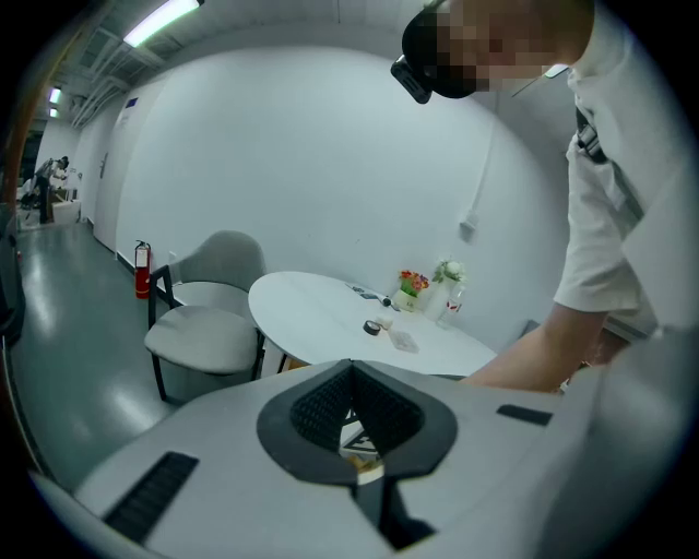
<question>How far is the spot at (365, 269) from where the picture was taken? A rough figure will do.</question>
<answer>Looks like 87 cm.</answer>
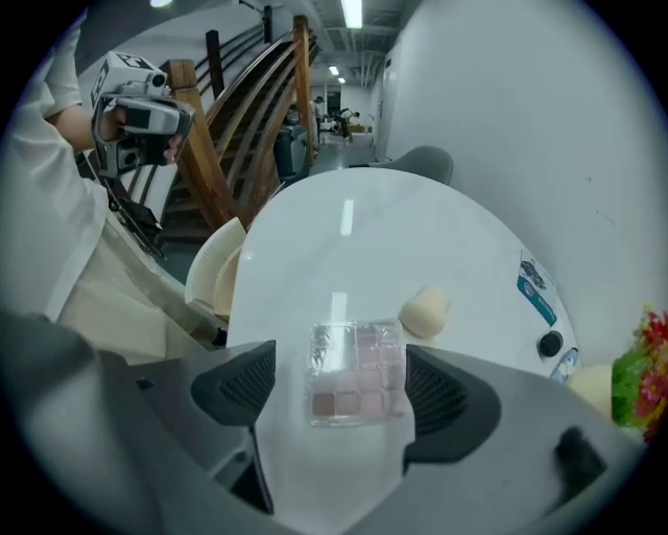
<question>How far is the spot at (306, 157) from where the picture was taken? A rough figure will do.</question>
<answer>Looks like 194 cm.</answer>
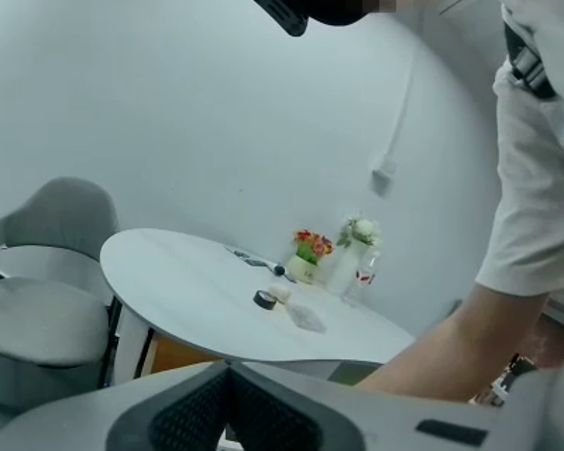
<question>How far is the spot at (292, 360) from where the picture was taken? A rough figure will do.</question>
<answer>Looks like 30 cm.</answer>
